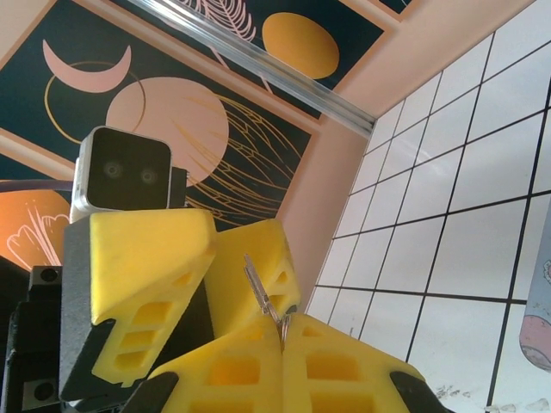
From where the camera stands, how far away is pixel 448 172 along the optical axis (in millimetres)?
437

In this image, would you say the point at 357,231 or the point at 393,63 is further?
the point at 393,63

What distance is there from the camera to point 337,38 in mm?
660

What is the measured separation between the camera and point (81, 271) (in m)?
0.100

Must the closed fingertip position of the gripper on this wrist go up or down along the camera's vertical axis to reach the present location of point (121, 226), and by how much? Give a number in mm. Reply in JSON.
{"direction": "up", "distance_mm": 30}

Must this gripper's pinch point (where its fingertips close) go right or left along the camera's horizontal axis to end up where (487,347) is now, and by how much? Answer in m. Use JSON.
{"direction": "right", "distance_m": 0.173}

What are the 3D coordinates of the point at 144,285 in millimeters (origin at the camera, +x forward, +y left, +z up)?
(90, 35, -20)

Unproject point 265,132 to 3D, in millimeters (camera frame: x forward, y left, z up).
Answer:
(780, 22, 179)

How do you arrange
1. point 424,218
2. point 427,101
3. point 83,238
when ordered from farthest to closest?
point 427,101 → point 424,218 → point 83,238

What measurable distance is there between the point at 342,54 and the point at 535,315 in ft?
2.084

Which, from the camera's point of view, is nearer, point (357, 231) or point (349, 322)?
point (349, 322)

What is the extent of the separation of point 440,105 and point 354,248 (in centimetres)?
26.7

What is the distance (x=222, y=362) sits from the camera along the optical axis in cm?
7.0

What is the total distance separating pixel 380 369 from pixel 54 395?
0.127m

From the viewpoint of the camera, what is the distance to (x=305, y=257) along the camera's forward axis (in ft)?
2.405

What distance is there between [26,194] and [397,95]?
0.752m

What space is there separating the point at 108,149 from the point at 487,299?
1.046ft

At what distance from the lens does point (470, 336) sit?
29.6 cm

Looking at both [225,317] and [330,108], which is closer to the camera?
[225,317]

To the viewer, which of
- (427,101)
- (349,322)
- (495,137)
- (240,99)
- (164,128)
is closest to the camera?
(495,137)

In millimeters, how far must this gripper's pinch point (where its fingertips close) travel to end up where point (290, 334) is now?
16

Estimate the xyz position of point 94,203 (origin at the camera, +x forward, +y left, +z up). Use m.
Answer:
(0.152, 0.081, 0.003)

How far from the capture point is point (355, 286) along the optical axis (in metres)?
0.519

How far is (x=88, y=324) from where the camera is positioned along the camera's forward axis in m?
0.090

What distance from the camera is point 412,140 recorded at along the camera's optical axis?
56.6 cm

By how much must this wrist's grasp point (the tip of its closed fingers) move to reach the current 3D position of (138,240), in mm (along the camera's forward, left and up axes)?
(3, 41, 26)

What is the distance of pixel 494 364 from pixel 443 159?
27.6cm
